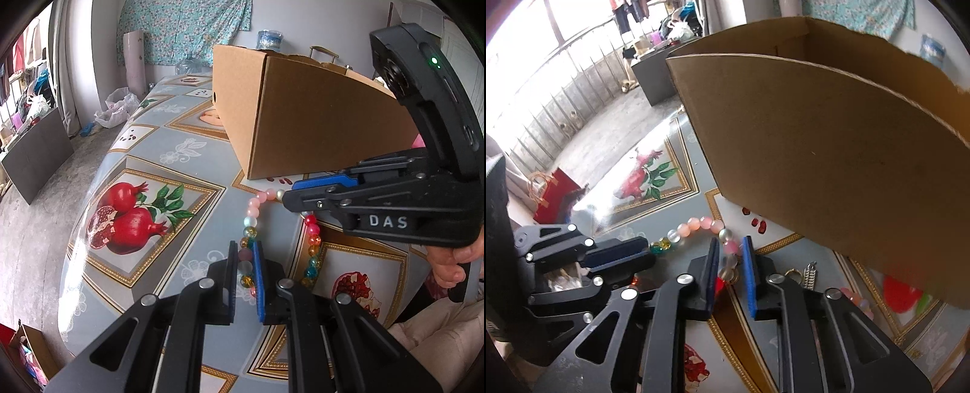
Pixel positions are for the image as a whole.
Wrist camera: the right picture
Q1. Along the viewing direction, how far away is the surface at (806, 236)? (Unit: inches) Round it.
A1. Depth: 5in.

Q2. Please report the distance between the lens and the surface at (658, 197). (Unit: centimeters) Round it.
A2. Maybe 17cm.

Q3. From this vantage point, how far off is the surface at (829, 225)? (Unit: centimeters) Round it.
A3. Roughly 9cm.

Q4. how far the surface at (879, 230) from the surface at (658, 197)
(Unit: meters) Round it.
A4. 0.17m or so.

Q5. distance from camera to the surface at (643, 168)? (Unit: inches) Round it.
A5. 7in.

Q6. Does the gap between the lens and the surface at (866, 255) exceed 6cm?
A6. yep

